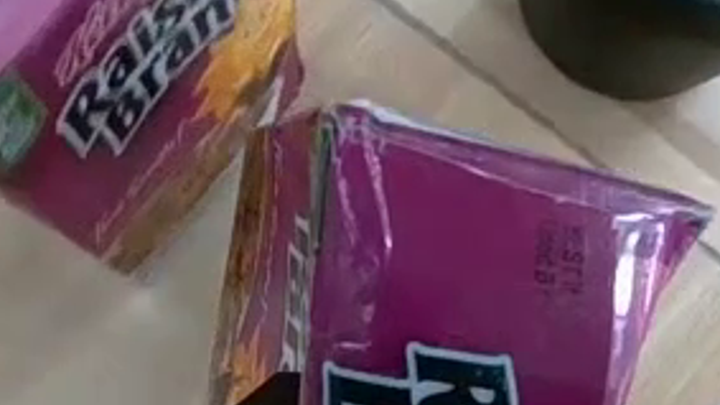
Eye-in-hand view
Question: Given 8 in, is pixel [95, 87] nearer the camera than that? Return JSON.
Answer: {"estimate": true}

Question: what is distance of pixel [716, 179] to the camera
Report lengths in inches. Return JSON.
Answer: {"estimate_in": 11.5}

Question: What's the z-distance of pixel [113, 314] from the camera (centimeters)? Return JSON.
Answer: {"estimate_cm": 22.1}

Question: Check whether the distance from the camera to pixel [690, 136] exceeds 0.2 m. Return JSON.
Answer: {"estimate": true}

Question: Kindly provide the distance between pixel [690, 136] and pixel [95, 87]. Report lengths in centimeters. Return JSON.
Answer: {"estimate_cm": 22.6}

